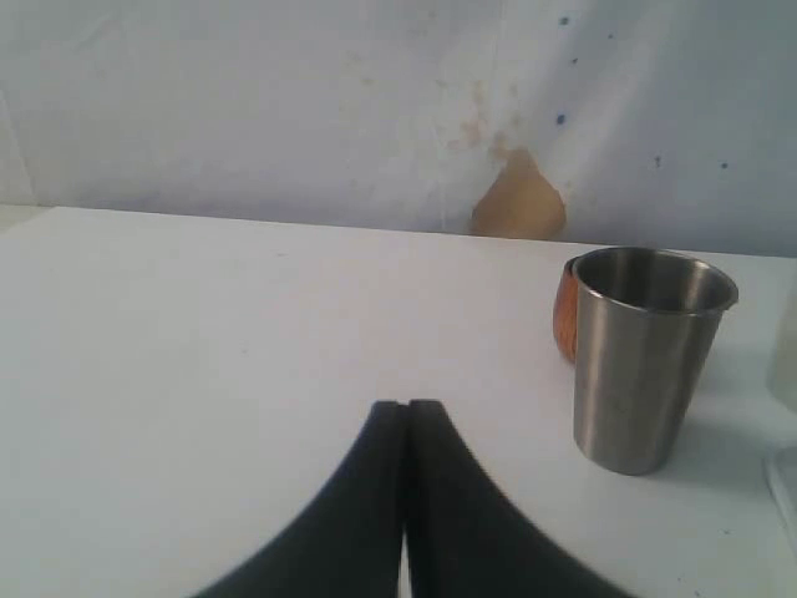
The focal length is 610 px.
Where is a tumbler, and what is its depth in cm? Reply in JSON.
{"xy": [641, 360], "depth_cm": 32.6}
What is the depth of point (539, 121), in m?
0.670
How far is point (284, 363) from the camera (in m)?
0.469
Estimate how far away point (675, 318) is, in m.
0.306
